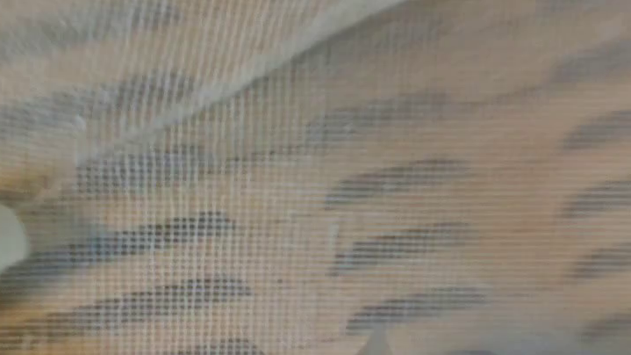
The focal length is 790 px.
### What depth would a depth sensor at the camera report for the point at x=273, y=227?
16.3 cm

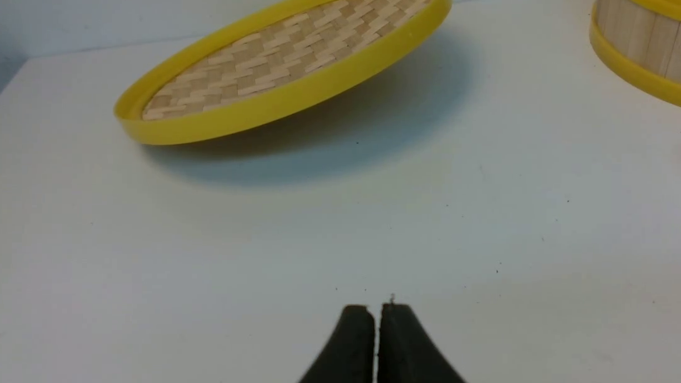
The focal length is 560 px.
### What depth would a depth sensor at the camera report for the point at x=534, y=256?
29.1 cm

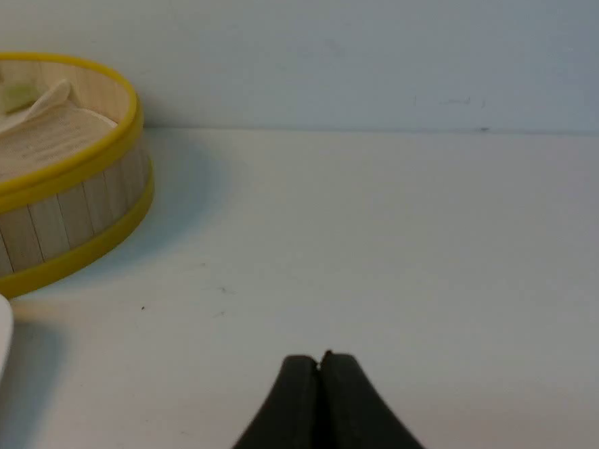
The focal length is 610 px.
### What depth would a depth sensor at the camera report for the point at x=340, y=105?
54.7 cm

